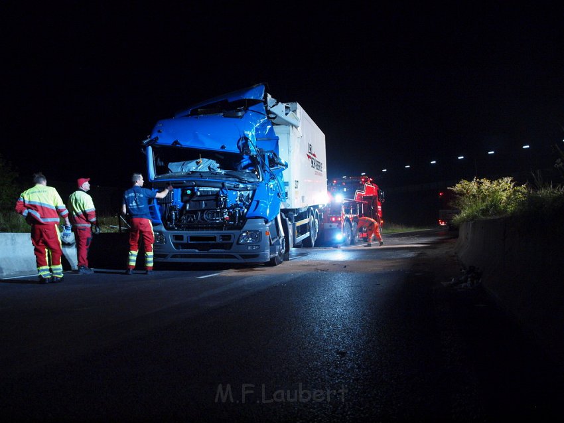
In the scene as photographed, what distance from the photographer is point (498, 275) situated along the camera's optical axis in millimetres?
6039

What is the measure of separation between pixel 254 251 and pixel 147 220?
2144 millimetres

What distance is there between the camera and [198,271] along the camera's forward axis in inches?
396

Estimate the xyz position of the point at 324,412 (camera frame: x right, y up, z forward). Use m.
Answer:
(0.24, -1.11, 2.71)

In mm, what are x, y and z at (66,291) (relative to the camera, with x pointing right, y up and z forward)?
(-3156, -1163, 7148)

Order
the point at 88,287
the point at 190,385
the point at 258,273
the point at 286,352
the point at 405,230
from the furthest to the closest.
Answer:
the point at 405,230 → the point at 258,273 → the point at 88,287 → the point at 286,352 → the point at 190,385

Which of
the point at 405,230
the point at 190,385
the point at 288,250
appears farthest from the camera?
the point at 405,230

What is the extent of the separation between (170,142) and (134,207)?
1822mm

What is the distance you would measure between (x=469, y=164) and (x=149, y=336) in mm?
49069

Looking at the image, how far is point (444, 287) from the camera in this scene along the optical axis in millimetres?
7117

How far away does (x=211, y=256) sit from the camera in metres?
9.79

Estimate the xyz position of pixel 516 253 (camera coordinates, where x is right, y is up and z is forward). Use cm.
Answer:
(253, -45, 528)

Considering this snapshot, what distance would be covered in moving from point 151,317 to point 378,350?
2463mm

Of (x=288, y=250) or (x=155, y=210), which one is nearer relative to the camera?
(x=155, y=210)

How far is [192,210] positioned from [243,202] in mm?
1091

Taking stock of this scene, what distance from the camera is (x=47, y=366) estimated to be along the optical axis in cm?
352

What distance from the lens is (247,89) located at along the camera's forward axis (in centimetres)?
1112

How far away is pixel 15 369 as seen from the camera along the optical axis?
344cm

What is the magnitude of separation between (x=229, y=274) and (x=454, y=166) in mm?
45543

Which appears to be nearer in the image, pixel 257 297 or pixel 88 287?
pixel 257 297

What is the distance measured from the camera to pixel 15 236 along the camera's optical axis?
9.87 meters

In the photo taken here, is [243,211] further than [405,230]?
No

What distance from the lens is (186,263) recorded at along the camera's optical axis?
37.4 ft
